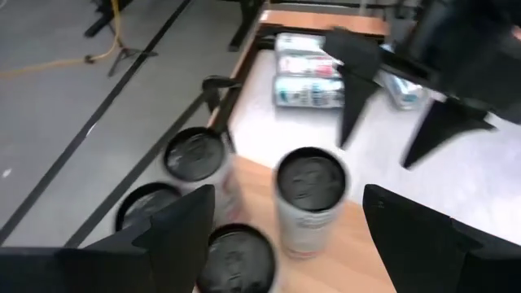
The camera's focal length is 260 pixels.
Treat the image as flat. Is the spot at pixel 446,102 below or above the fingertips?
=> above
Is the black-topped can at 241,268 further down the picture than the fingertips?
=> yes
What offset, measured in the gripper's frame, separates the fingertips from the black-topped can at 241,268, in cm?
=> 2.3 cm to the left, 6.9 cm down and 3.0 cm forward
